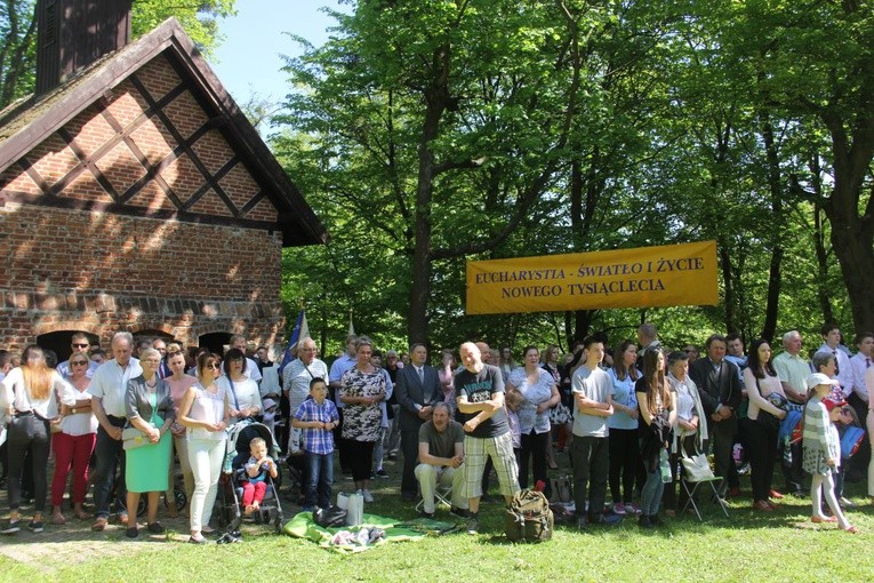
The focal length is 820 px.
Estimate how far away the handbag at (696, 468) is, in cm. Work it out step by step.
Opposite edges: (681, 458), (714, 477)
Actual size ~ 38.0 cm
Size in the image = sqrt((714 - 681)**2 + (477 - 458)**2) = 38 px
Distance from the camera = focal length * actual size / size in the image = 820 * 38.0 / 38 = 820.0 cm
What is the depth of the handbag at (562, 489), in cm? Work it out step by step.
Opposite edges: (561, 475), (561, 503)
Actual size ~ 30.6 cm
Size in the image = 503 - 475 = 28 px
Distance from the camera = focal length * actual size / size in the image = 820 * 30.6 / 28 = 896.1 cm
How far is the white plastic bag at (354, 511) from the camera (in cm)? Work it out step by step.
Opposite edges: (356, 492), (354, 526)
Actual size ~ 31.9 cm
Size in the image = sqrt((356 - 354)**2 + (526 - 492)**2) = 34 px
Distance from the camera = focal length * actual size / size in the image = 820 * 31.9 / 34 = 769.4 cm
